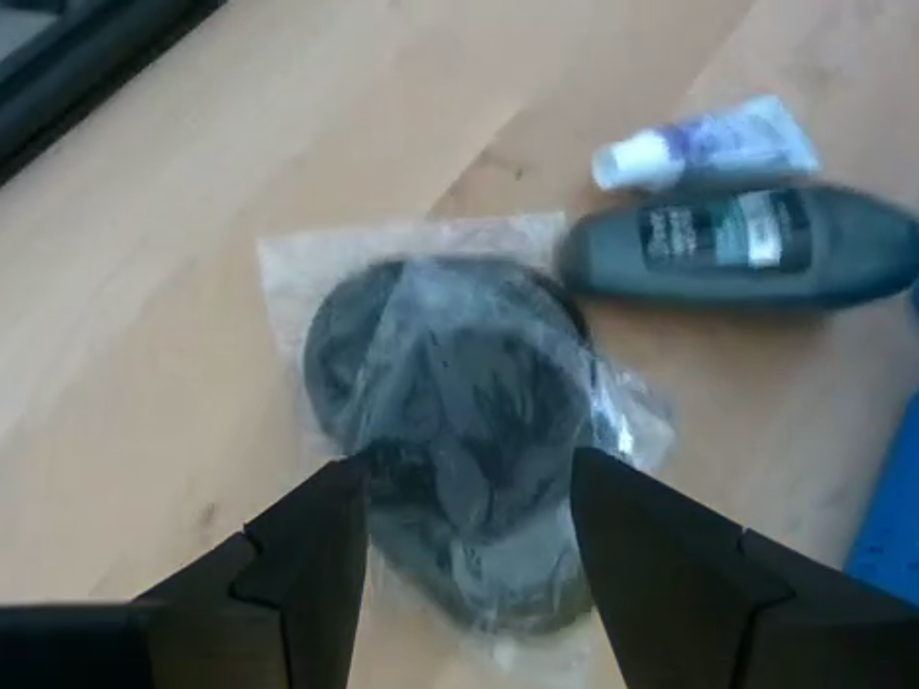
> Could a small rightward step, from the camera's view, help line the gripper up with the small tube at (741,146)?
yes
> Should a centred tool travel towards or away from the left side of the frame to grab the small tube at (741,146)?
away from
